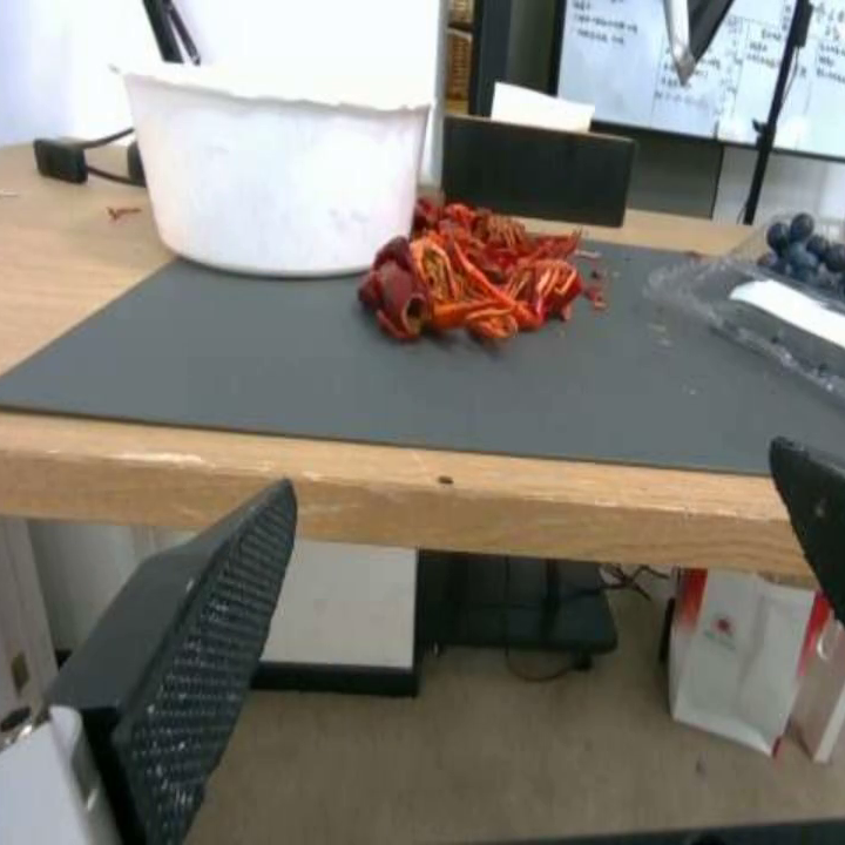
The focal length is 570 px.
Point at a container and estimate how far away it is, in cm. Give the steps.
Location: (281, 174)
Edges: (143, 161), (416, 184)
Size in pixels = sqrt((416 - 143)^2 + (184 - 161)^2) = 274 px
True size ≈ 18.2 cm
Distance from the camera = focal length * true size / size in pixels = 570 * 18.2 / 274 = 37.9 cm
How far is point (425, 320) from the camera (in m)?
0.328
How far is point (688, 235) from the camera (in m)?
0.728
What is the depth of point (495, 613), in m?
1.242
